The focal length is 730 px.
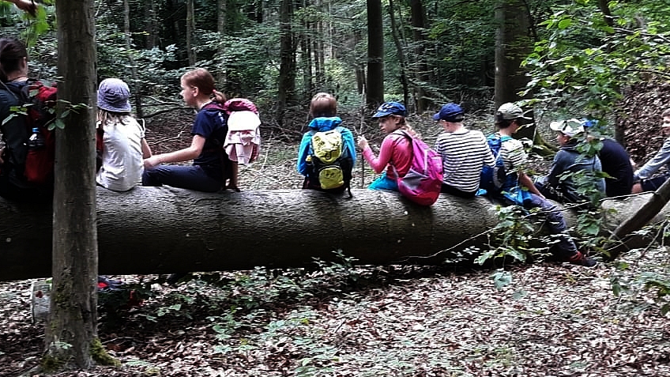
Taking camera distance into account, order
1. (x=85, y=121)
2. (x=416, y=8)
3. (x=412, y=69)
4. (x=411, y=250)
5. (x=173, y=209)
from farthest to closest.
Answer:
1. (x=416, y=8)
2. (x=412, y=69)
3. (x=411, y=250)
4. (x=173, y=209)
5. (x=85, y=121)

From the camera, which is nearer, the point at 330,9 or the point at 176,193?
the point at 176,193

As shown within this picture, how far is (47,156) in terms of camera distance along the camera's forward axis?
5053 mm

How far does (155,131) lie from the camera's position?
15072mm

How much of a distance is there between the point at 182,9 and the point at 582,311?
1749 cm

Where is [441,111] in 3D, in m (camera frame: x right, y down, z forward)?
(1.14, -0.83, 7.74)

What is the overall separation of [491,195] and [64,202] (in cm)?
484

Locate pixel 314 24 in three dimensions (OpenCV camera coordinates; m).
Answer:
(-0.51, -4.12, 17.99)

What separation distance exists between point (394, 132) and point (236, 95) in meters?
11.9

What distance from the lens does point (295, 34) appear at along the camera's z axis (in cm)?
1572

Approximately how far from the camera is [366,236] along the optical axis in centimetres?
697

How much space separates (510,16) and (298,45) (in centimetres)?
892

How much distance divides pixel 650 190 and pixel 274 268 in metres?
4.55

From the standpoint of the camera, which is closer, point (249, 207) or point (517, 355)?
point (517, 355)

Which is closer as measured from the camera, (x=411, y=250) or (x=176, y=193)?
(x=176, y=193)

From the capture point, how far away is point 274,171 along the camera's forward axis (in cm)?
1182

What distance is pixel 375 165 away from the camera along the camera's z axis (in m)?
7.46

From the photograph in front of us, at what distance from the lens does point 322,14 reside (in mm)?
16100

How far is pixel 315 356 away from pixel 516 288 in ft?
7.98

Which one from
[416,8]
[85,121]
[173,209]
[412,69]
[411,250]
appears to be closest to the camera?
[85,121]

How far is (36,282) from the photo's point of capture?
5296 mm

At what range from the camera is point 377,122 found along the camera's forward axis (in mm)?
14618

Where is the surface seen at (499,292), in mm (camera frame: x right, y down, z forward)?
(1489, 932, 6688)
